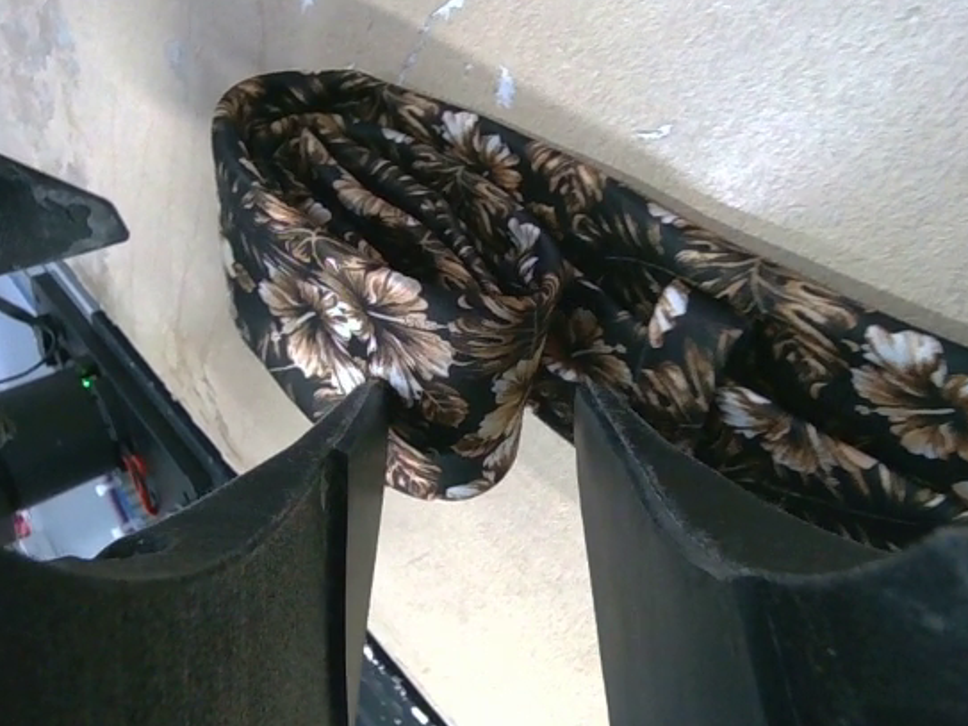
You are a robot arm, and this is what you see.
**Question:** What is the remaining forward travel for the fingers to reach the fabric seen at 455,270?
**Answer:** approximately 14 mm

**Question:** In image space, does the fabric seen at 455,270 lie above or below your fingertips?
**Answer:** above

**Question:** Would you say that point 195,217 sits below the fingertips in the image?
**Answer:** no

